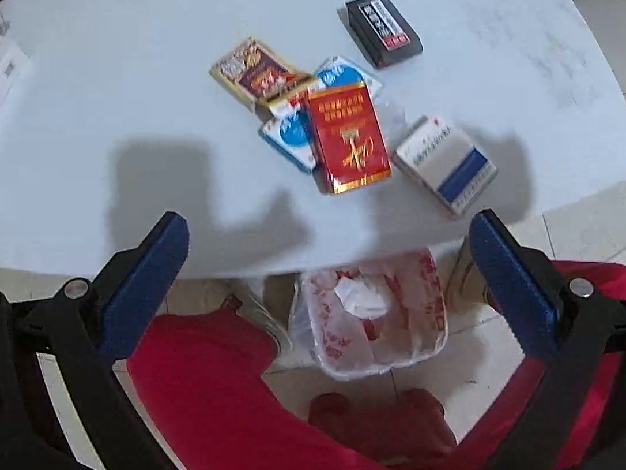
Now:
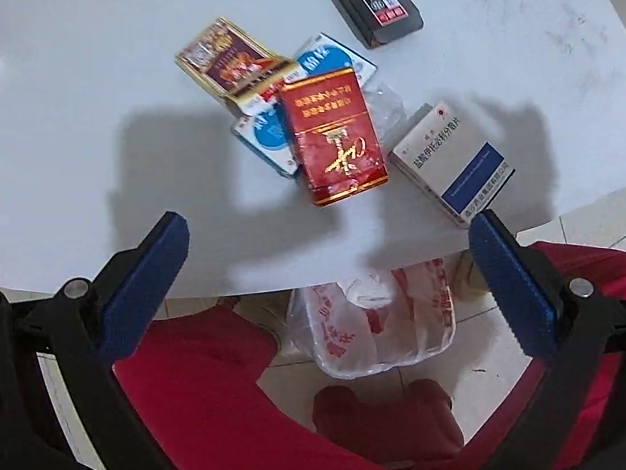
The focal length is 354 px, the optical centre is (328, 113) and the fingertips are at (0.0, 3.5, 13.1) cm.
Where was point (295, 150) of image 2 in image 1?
[315, 147]
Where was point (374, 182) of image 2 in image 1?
[380, 176]
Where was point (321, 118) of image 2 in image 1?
[338, 122]
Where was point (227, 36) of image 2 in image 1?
[256, 52]
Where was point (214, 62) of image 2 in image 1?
[245, 74]
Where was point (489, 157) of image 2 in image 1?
[476, 159]
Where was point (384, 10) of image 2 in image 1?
[390, 37]
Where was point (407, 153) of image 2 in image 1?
[407, 154]
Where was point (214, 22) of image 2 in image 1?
[245, 40]
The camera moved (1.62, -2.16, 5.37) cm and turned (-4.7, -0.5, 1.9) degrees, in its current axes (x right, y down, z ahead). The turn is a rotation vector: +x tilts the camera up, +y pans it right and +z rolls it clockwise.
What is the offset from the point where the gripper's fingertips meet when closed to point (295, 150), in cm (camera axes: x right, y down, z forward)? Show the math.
Match in image 1: (315, 147)
Lens distortion: small
Corrected for the turn = (315, 147) rotated by (4.7, 0.5, -1.9) degrees = (319, 118)
Shift in y = 118 - 150 = -32 px
Pixels from centre = 118 - 113 = 5 px
Depth = (focal length · move down - pixels from centre · move ahead) / shift = (354 · (-2.16) - 5 · 5.37) / (-32) = (-764.64 - 26.85) / (-32) = -791.49 / (-32) = 24.7 cm
Right of the camera = (x - centre x) · depth / focal length = (295 - 328) · 24.7 / 354 = -2.3 cm
Down from the camera = (y - centre y) · depth / focal length = (150 - 113) · 24.7 / 354 = 2.6 cm
Offset = (right, down, depth) - fingertips = (-2.3, 2.6, 24.7) - (0.0, 3.5, 13.1) = (-2.3, -0.9, 11.6) cm
If I closed now, would that point be between the fingertips? no
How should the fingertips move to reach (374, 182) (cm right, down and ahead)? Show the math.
Match in image 1: (380, 176)
Lens distortion: small
Corrected for the turn = (380, 176) rotated by (4.7, 0.5, -1.9) degrees = (384, 145)
Shift in y = 145 - 182 = -37 px
Pixels from centre = 145 - 113 = 32 px
Depth = (focal length · move down - pixels from centre · move ahead) / shift = (354 · (-2.16) - 32 · 5.37) / (-37) = (-764.64 - 171.84) / (-37) = -936.48 / (-37) = 25.3 cm
Right of the camera = (x - centre x) · depth / focal length = (374 - 328) · 25.3 / 354 = 3.3 cm
Down from the camera = (y - centre y) · depth / focal length = (182 - 113) · 25.3 / 354 = 4.9 cm
Offset = (right, down, depth) - fingertips = (3.3, 4.9, 25.3) - (0.0, 3.5, 13.1) = (3.3, 1.4, 12.2) cm
If I closed now, would that point be between the fingertips? no
